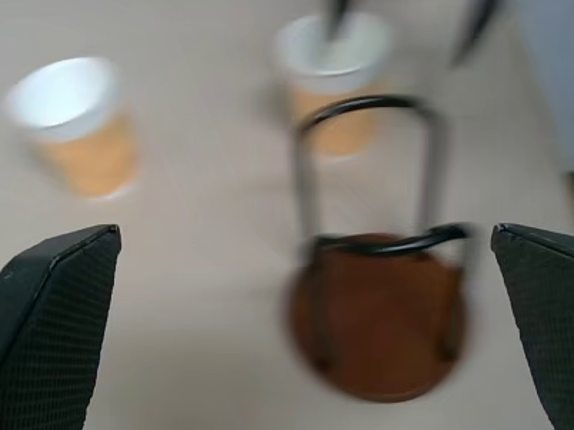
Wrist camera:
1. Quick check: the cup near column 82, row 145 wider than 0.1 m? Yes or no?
no
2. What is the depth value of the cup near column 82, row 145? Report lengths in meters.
0.373 m
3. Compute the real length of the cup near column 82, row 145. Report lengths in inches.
3.9 in
